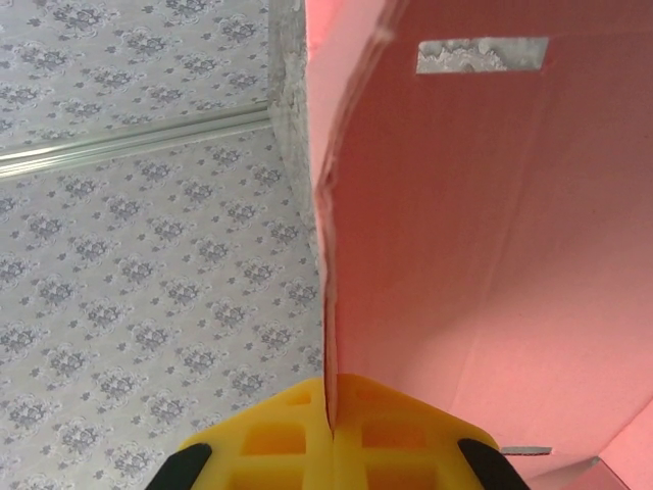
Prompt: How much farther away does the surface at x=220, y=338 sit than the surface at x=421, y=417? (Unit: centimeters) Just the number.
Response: 59.1

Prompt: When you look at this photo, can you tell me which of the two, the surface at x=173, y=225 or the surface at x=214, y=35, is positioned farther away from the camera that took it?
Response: surface at x=173, y=225

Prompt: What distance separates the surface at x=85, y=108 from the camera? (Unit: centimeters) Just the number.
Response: 63.5

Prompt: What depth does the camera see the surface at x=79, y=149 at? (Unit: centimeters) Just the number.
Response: 69.7

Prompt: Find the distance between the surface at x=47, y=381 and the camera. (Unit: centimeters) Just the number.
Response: 61.3

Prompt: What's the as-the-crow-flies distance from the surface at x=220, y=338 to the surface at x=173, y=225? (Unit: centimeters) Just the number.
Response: 21.7

